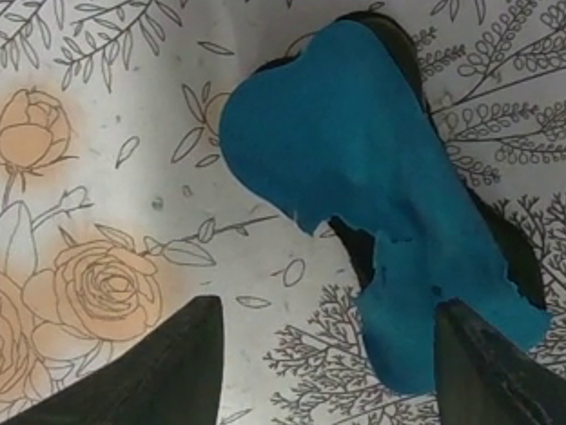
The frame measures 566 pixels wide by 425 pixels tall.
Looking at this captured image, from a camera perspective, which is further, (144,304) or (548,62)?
(144,304)

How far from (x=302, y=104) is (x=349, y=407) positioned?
0.253 feet

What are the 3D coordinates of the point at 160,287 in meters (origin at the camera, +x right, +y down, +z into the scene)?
(-0.028, 0.017, 0.182)

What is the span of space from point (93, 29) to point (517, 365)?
0.358 feet

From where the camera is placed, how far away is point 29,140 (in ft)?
0.574

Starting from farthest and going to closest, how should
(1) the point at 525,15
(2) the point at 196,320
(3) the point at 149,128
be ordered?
(3) the point at 149,128
(1) the point at 525,15
(2) the point at 196,320

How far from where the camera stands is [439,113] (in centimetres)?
15.7

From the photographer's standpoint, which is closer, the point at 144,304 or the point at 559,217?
the point at 559,217

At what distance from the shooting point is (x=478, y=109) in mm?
156

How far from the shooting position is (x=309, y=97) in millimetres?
147

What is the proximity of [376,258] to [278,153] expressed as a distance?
28 millimetres

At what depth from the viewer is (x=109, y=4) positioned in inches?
6.35

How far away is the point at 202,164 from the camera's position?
170 mm

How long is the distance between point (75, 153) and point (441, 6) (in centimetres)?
8.4

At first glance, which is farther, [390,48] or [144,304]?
[144,304]

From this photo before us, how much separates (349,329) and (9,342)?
83 millimetres

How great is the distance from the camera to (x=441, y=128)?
0.520ft

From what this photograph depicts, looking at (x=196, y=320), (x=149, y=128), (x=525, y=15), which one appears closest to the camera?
(x=196, y=320)

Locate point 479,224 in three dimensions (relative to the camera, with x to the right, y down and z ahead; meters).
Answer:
(0.039, 0.002, 0.152)

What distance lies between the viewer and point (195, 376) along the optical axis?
0.390 ft

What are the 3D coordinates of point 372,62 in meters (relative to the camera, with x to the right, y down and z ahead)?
(0.017, -0.028, 0.145)

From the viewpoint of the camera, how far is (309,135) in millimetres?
148

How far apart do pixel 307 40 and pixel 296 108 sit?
0.69 inches
